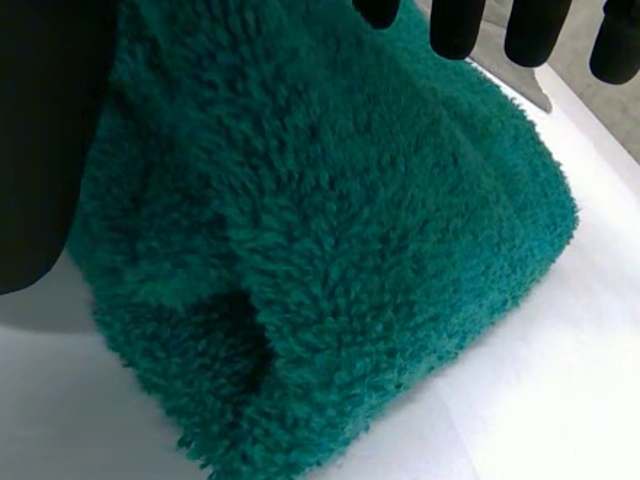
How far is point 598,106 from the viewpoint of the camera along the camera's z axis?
695 mm

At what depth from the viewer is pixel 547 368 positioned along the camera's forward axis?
194 mm

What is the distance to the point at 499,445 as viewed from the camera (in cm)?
15.3

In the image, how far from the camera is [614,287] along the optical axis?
0.939 ft

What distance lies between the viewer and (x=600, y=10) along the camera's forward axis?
710mm

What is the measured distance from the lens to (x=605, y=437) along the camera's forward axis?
184mm

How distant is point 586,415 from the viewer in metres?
0.187

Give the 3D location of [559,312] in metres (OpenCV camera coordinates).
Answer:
(0.098, 0.029, 0.228)

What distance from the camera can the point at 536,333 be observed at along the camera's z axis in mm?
205

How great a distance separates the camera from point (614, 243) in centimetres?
34.0

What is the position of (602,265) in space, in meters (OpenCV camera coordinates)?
(0.153, 0.014, 0.299)
